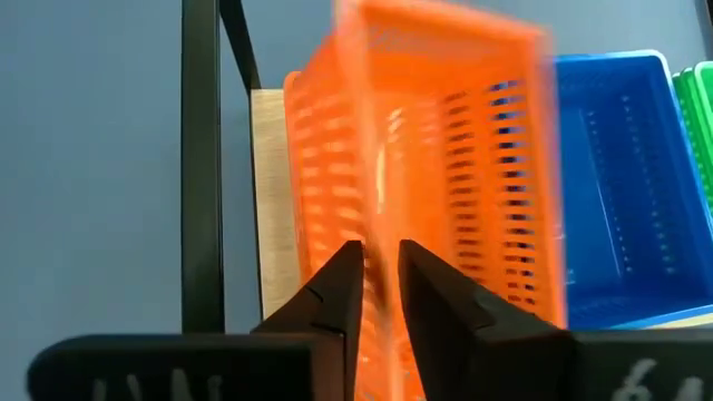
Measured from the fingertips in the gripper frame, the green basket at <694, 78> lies 20.8 cm right, 4.9 cm up and 14.9 cm forward.
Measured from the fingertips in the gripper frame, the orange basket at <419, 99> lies 2.6 cm right, 3.8 cm up and 11.6 cm forward.
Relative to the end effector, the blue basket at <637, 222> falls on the right.
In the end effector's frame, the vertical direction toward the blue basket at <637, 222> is down.
